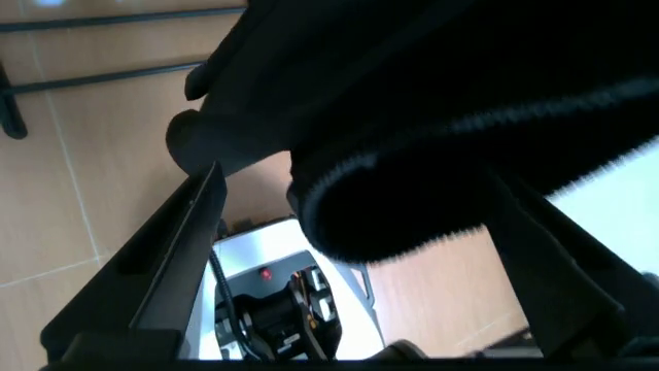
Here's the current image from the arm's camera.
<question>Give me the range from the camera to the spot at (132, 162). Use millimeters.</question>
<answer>1040 mm</answer>
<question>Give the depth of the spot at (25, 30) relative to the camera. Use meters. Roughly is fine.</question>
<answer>0.95 m</answer>
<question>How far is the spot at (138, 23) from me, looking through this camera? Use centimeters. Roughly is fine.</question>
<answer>106 cm</answer>
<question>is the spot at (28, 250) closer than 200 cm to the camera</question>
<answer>yes</answer>
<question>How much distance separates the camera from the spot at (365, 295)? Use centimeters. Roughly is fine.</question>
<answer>103 cm</answer>
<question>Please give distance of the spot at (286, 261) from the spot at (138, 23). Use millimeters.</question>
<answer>877 mm</answer>
